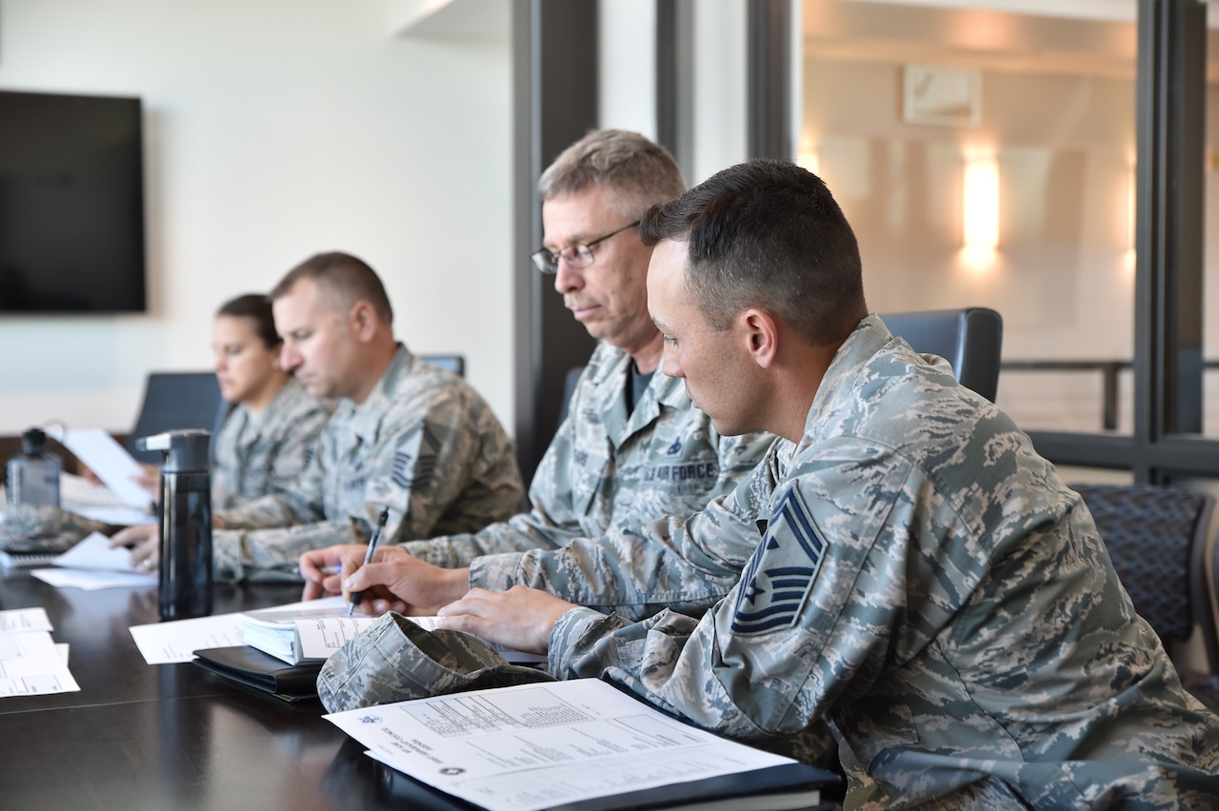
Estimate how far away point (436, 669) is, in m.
1.11
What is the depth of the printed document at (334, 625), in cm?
131.6
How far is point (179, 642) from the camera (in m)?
1.53
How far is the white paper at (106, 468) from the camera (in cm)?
268.8
